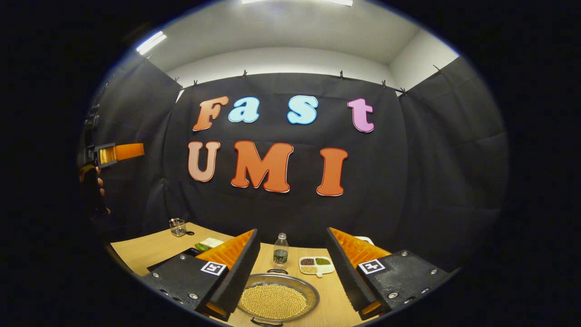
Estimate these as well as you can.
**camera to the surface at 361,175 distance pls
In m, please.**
0.799 meters

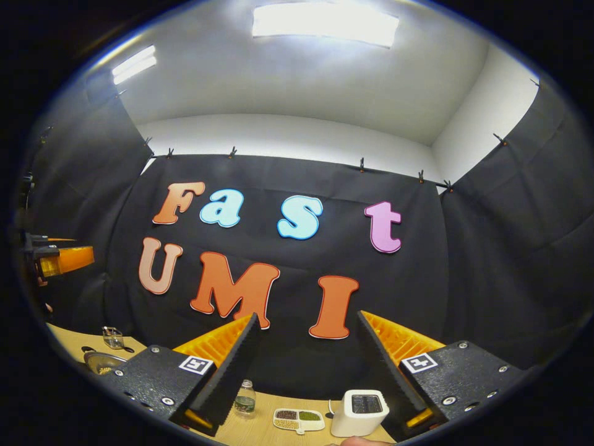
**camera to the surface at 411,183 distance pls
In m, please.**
0.978 meters

